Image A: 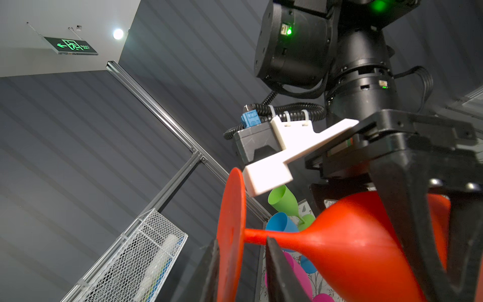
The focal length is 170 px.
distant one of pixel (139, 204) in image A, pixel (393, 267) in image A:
pixel (139, 204) in image A
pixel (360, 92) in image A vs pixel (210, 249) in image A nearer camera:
pixel (210, 249) in image A
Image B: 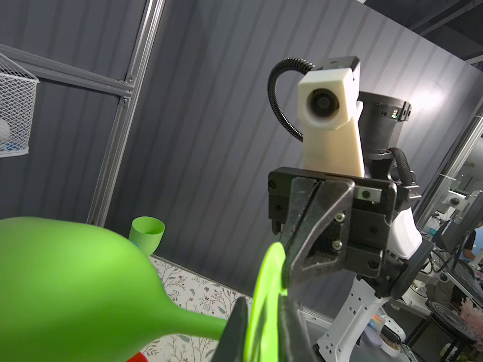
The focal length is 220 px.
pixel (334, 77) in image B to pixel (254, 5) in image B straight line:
25.9 in
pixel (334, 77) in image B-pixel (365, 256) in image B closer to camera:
pixel (334, 77) in image B
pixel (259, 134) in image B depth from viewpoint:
28.3 in
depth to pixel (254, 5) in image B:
25.3 in
